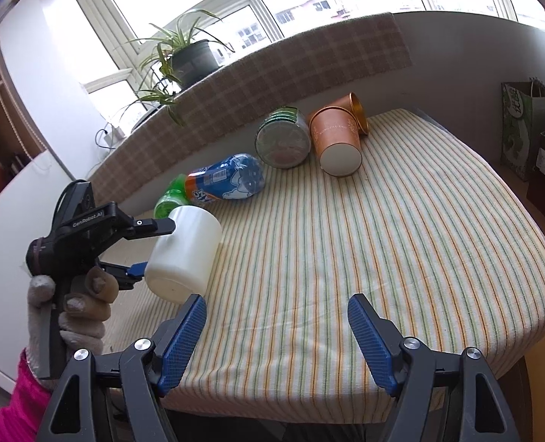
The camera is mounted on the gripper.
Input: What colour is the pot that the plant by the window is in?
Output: Black
Input: Depth order question: does the potted plant at 190,63 come after the cup at 185,252 going away from the camera? (Y/N)
Output: Y
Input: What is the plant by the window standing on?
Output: It is standing on the windowsill.
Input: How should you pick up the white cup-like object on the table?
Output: Close your fingers gently around its sides so you don't crush or tip it.
Input: Point 372,119 closer than point 84,186? (Y/N)
Output: N
